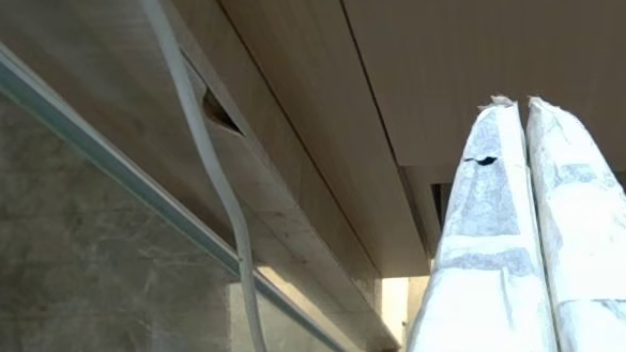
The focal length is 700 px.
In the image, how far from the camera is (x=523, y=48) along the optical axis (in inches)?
13.89

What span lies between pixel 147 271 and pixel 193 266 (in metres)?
0.04

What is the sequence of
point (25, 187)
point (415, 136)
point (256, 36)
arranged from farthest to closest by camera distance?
point (415, 136)
point (256, 36)
point (25, 187)

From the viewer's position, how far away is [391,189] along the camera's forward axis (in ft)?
1.74

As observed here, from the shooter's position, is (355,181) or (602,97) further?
(355,181)

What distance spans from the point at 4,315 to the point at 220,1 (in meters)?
0.16

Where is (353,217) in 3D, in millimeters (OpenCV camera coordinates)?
(35, 35, 580)

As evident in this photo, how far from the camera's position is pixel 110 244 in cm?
33.0

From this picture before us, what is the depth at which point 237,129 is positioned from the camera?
14.17 inches

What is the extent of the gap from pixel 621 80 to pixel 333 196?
9.51 inches

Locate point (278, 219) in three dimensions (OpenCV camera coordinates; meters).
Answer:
(-0.020, 0.028, 0.460)

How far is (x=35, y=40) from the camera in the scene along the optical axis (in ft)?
0.92

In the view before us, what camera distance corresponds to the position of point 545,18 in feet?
1.07

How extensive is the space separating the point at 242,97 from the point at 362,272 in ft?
0.99

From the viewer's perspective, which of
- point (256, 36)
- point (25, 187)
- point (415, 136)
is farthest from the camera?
point (415, 136)

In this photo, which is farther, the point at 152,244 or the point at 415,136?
the point at 415,136

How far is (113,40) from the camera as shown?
0.29 meters

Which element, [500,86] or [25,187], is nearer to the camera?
[25,187]

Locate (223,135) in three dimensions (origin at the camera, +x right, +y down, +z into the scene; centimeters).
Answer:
(-4.2, -2.0, 36.1)

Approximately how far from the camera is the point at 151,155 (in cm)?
35.2

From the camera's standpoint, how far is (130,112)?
32.7cm

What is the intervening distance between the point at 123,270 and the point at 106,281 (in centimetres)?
1.3

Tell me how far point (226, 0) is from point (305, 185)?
161 mm
